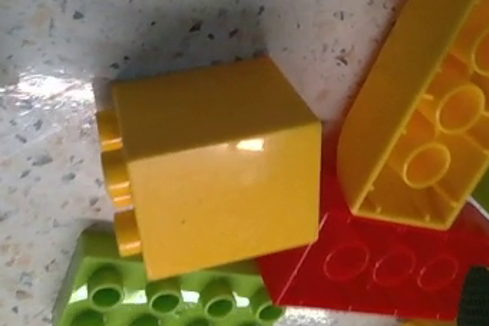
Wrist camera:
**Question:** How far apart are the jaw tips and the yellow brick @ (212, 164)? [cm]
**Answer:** I estimate 2.4 cm.

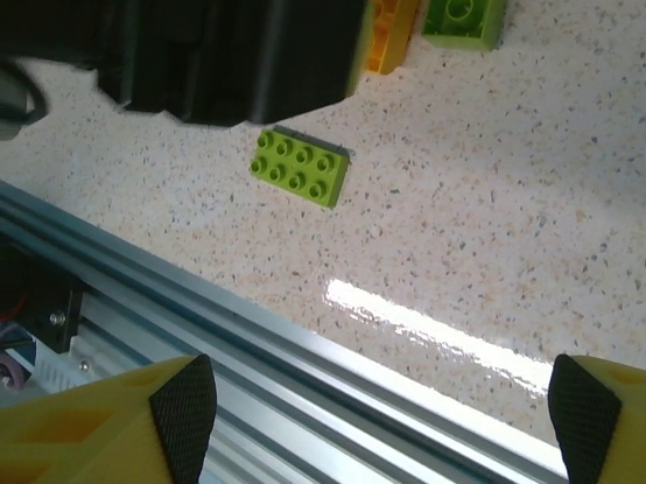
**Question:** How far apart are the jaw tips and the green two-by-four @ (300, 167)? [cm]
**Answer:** I estimate 19.5 cm.

